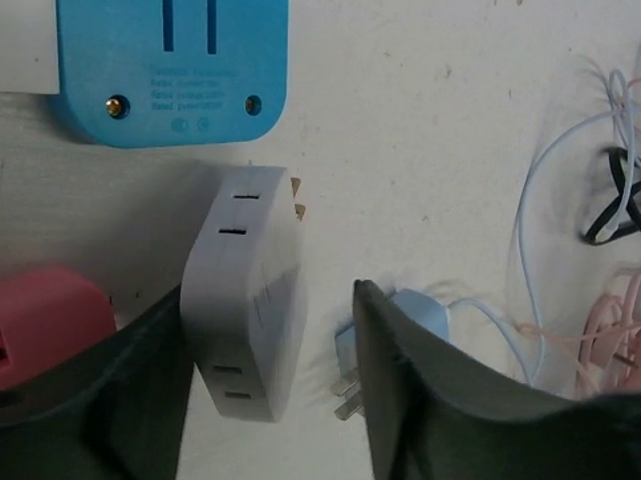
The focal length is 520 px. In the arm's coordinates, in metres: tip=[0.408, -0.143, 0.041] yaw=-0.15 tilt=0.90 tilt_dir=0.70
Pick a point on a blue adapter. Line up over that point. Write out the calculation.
Blue adapter: pixel (173, 4)
Where the gripper would land: (278, 287)
Error right in the image ≈ -0.023 m
Error up in the image ≈ 0.076 m
Image right, in the arm's axes = (cos(yaw), sin(yaw)) = (cos(-0.15), sin(-0.15)) = (0.989, -0.149)
Image up, in the arm's axes = (-sin(yaw), cos(yaw)) = (0.149, 0.989)
Move = error right × image right + error up × image up = -0.023 × (0.989, -0.149) + 0.076 × (0.149, 0.989) = (-0.011, 0.079) m
New position = tip + move = (0.408, -0.143) + (-0.011, 0.079) = (0.397, -0.064) m
Distance to move = √((-0.011)² + 0.079²) = 0.080 m
Lined up before the move (within 0.02 m)? 0.080 ≥ 0.02, so no
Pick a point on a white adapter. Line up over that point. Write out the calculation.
White adapter: pixel (243, 304)
Where the gripper would land: (278, 287)
Error right in the image ≈ -0.024 m
Error up in the image ≈ 0.007 m (measured parallel to the ground, though from here the point appears below the landing spot)
Image right, in the arm's axes = (cos(yaw), sin(yaw)) = (cos(-0.15), sin(-0.15)) = (0.989, -0.149)
Image up, in the arm's axes = (-sin(yaw), cos(yaw)) = (0.149, 0.989)
Move = error right × image right + error up × image up = -0.024 × (0.989, -0.149) + 0.007 × (0.149, 0.989) = (-0.023, 0.010) m
New position = tip + move = (0.408, -0.143) + (-0.023, 0.010) = (0.385, -0.133) m
Distance to move = √((-0.023)² + 0.010²) = 0.025 m
Lined up before the move (within 0.02 m)? 0.025 ≥ 0.02, so no
